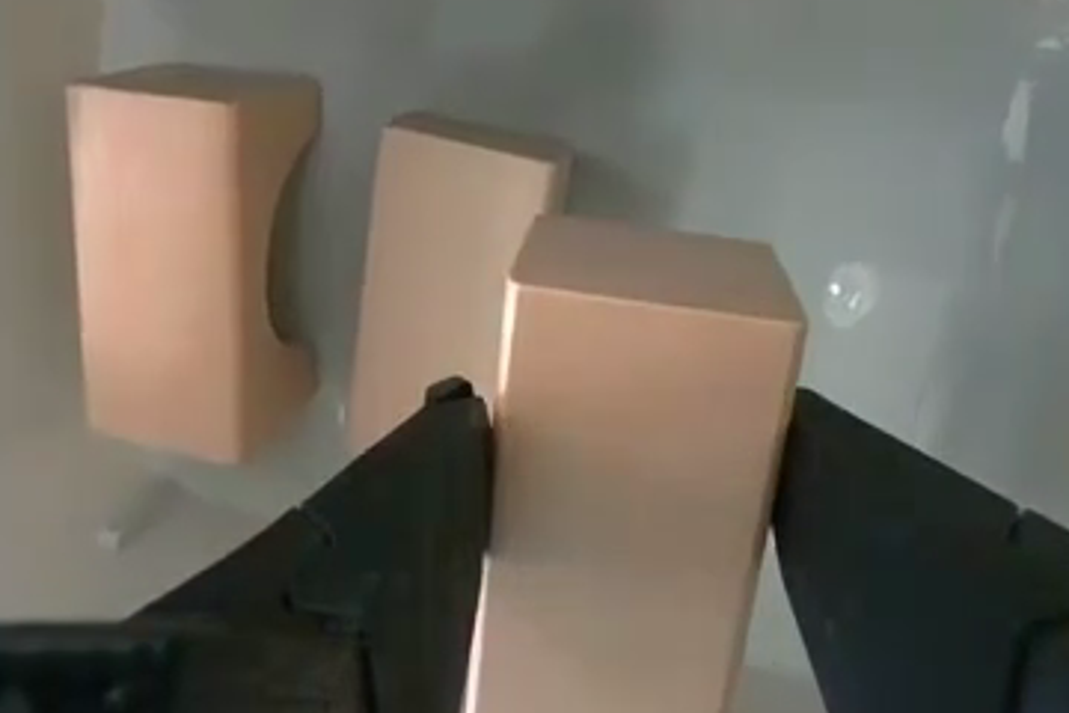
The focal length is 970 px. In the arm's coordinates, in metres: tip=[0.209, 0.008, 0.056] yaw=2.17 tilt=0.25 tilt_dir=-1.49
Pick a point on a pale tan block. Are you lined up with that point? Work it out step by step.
Pale tan block: at (631, 352)
Going straight down, the gripper lands at: (631, 425)
Gap right in the picture: about 0.002 m
Gap up in the picture: about 0.013 m
Picture right, in the arm's axes = (cos(yaw), sin(yaw)) = (cos(2.17), sin(2.17)) = (-0.564, 0.826)
Picture up, in the arm's axes = (-sin(yaw), cos(yaw)) = (-0.826, -0.564)
Move = gap right * picture right + gap up * picture up = 0.002 * (-0.564, 0.826) + 0.013 * (-0.826, -0.564) = (-0.012, -0.006) m
Target = tip + move = (0.209, 0.008) + (-0.012, -0.006) = (0.197, 0.002) m
Length of the move = sqrt((-0.012)^2 + (-0.006)^2) = 0.013 m
Lined up (within 0.02 m)? 0.013 < 0.02, so yes
